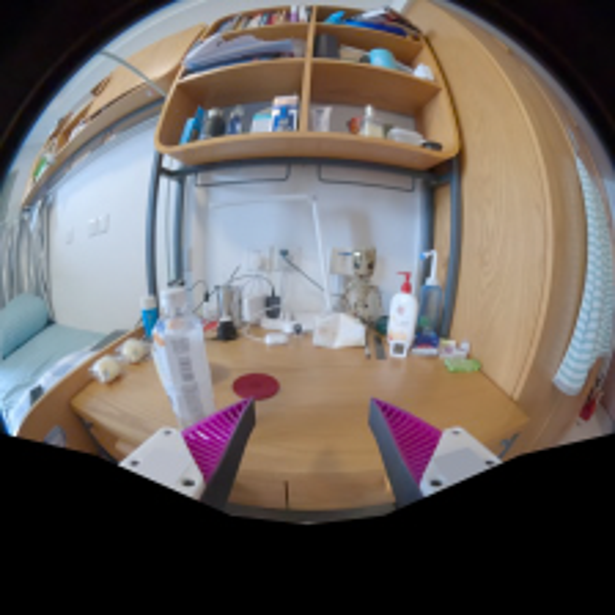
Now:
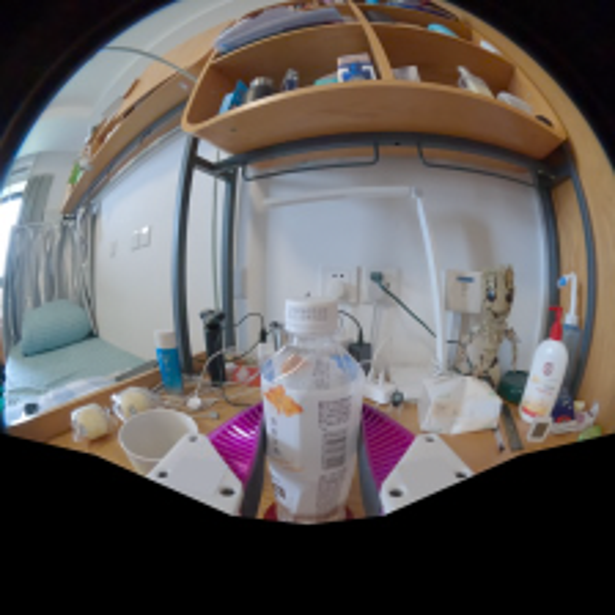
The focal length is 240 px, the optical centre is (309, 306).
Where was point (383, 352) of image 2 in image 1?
[288, 302]
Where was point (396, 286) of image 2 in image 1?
[298, 259]
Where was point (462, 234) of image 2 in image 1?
[347, 223]
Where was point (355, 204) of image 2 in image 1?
[271, 202]
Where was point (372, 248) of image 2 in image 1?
[281, 233]
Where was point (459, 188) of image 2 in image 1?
[349, 190]
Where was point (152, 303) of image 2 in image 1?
[110, 281]
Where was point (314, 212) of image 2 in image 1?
[242, 208]
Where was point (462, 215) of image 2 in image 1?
[348, 210]
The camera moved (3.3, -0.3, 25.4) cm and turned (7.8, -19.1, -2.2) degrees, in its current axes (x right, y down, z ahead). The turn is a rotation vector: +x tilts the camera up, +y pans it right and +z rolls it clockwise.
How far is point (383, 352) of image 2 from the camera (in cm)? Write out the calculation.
Match in image 1: (288, 302)
Lens distortion: small
Corrected for the turn = (288, 302) rotated by (-7.8, 19.1, 2.2) degrees = (369, 336)
Parallax in y = 336 - 352 = -16 px
Pixels from centre = 336 - 306 = 30 px
Depth = (focal length * move down - pixels from centre * move ahead) / parallax = (240 * (-0.3) - 30 * 25.4) / (-16) = (-72 - 762) / (-16) = -834 / (-16) = 52.1 cm
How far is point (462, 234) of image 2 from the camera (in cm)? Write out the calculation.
Match in image 1: (347, 223)
Lens distortion: too large to triangulate
Depth by eye: about 43.1 cm
